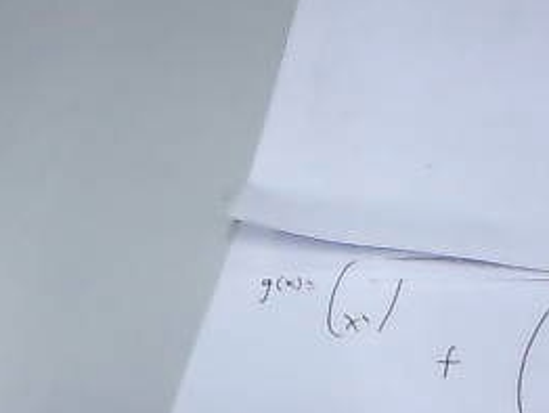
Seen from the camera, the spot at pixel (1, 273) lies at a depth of 10.2 inches.
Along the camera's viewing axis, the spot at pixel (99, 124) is 11.5 inches out.
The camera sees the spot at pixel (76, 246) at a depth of 10.2 inches.
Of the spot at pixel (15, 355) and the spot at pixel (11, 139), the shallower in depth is the spot at pixel (15, 355).
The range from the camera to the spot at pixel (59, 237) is 10.4 inches.
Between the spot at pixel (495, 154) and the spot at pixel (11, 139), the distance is 5.7 inches.
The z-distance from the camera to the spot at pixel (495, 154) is 10.2 inches.
